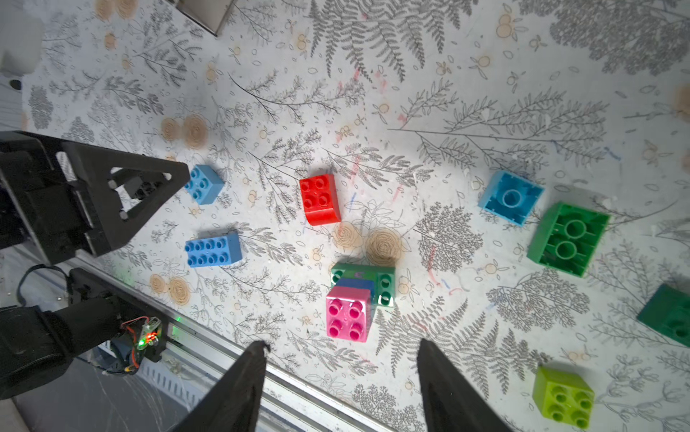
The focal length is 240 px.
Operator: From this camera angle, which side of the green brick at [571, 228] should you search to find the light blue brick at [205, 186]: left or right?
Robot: left
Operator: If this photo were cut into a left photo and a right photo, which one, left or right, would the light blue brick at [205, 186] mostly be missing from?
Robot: right
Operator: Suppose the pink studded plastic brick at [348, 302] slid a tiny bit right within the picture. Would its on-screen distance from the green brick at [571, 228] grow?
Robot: no
